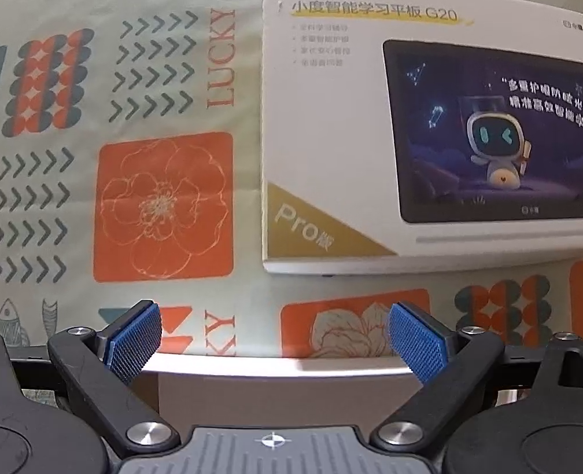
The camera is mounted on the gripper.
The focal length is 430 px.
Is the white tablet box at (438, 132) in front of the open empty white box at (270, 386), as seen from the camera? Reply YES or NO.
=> YES
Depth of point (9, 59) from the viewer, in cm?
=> The depth is 30.3 centimeters.
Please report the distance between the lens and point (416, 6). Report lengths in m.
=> That's 0.236 meters.
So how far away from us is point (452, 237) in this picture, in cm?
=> Somewhere near 21.5 centimeters.
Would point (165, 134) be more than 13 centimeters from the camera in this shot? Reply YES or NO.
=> YES
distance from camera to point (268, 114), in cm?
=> It's 22.3 centimeters away.
